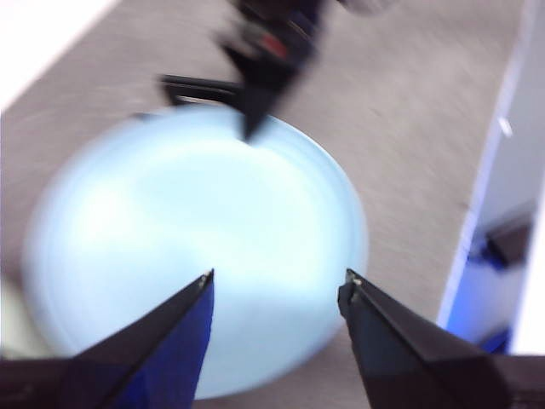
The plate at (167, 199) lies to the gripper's left.
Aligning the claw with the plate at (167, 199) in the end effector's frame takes 8.3cm to the left and 2.5cm down.
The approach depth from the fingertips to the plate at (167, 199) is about 15.6cm.
